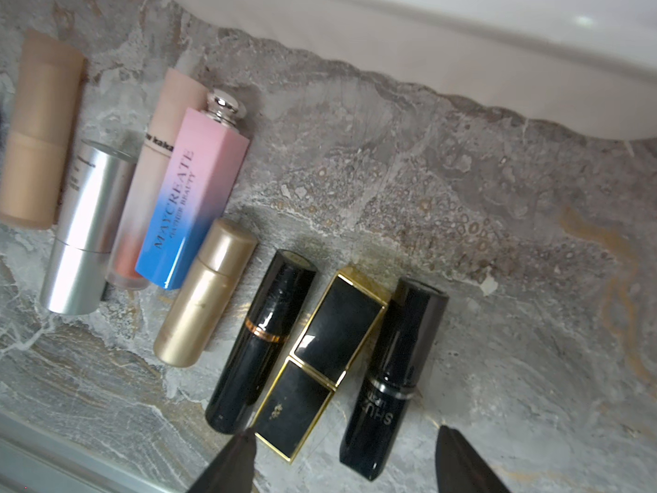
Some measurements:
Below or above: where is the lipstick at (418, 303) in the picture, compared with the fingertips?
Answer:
The lipstick at (418, 303) appears above the fingertips in the picture.
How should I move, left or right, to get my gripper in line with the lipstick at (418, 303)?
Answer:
The lipstick at (418, 303)? right.
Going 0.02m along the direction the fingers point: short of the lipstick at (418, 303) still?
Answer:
Yes
